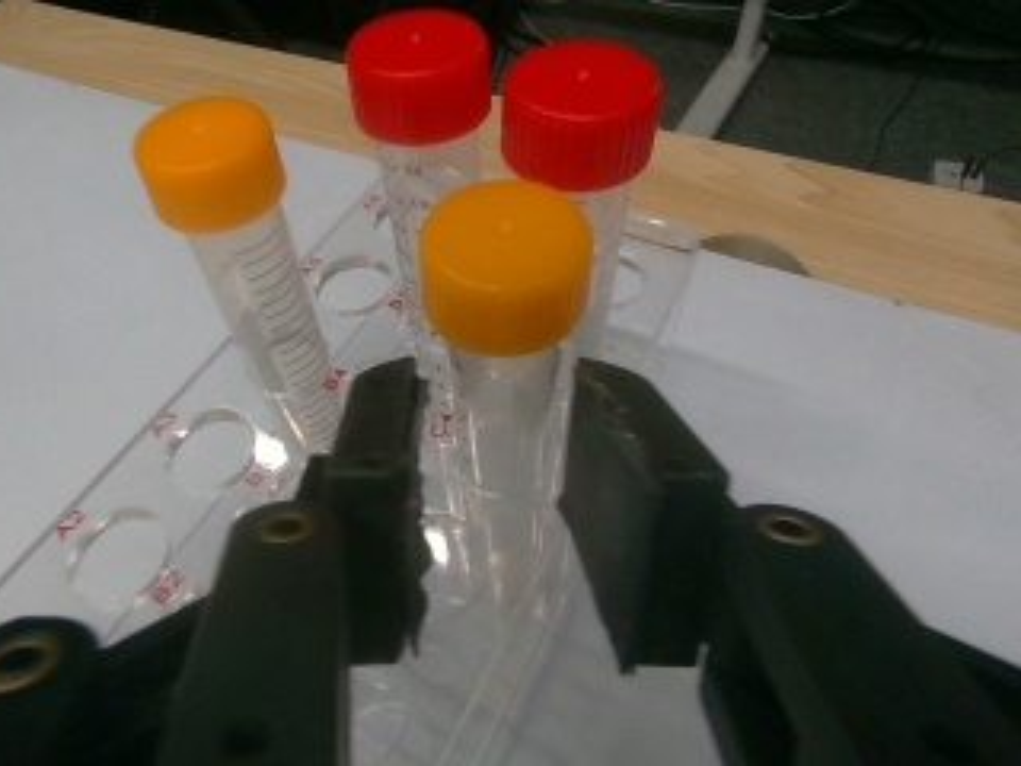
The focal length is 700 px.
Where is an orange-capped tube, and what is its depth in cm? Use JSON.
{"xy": [208, 161], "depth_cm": 9.8}
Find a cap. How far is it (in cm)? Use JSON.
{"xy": [419, 87], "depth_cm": 9.5}
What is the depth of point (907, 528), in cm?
17.9
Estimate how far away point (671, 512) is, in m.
0.07
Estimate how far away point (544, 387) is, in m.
0.08
